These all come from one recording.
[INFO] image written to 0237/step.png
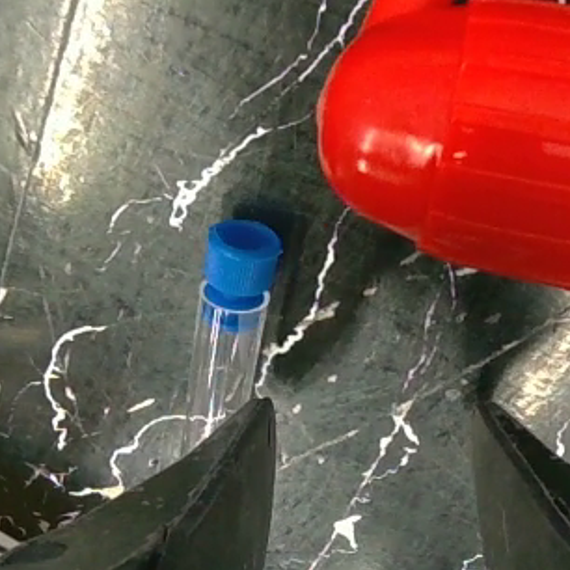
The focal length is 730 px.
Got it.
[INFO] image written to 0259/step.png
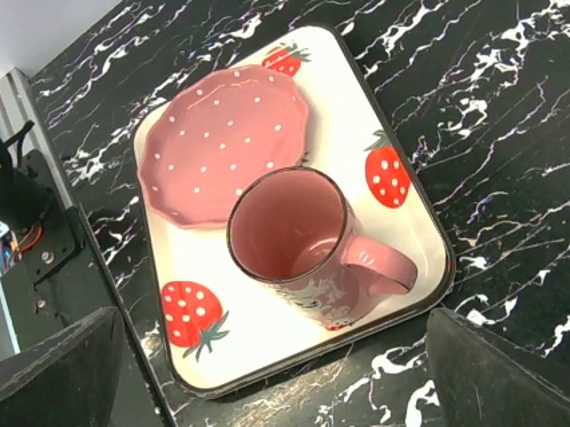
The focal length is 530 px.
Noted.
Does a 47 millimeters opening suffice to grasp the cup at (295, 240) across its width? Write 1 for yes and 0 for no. 0
